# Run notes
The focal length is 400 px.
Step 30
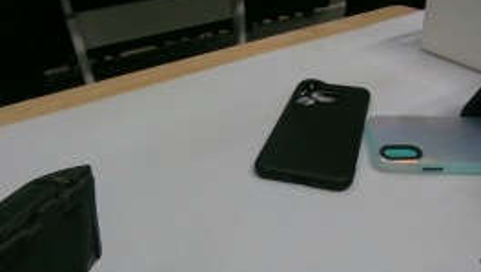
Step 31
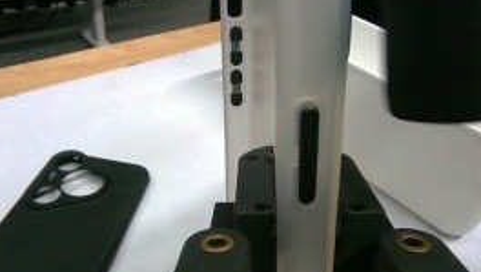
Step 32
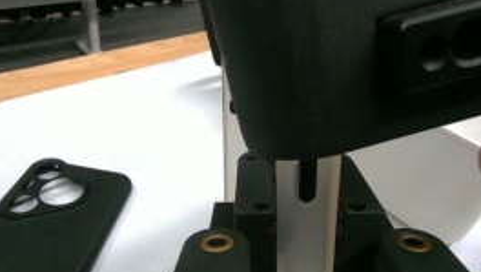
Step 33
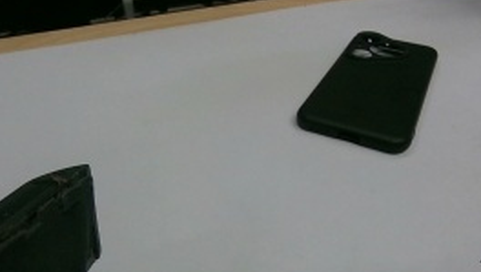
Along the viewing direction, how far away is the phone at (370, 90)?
29.4 cm
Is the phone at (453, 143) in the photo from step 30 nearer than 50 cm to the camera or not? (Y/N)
Y
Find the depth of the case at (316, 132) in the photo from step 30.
34.4 cm
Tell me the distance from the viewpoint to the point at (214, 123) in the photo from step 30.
38.8 cm
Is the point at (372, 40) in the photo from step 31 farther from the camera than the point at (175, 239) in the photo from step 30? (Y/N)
Y
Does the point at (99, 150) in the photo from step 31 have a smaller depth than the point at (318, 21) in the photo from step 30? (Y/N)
Y
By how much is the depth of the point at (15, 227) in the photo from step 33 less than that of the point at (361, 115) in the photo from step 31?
25.5 cm
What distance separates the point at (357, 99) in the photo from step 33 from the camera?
28.3 cm
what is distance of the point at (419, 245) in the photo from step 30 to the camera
24.3 cm
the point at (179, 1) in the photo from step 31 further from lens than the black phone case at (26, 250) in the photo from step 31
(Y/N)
Y
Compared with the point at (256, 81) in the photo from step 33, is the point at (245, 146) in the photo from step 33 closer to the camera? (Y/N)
Y
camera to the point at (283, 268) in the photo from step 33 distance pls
18.0 cm
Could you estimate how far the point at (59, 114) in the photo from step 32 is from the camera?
38.1 cm
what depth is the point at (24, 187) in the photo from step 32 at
28.1 cm
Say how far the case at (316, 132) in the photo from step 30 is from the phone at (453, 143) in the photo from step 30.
11.4 cm
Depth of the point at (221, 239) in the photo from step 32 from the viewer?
7.4 cm
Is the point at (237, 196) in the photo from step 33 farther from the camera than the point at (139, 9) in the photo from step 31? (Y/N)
N
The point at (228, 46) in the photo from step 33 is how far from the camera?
38.4 cm
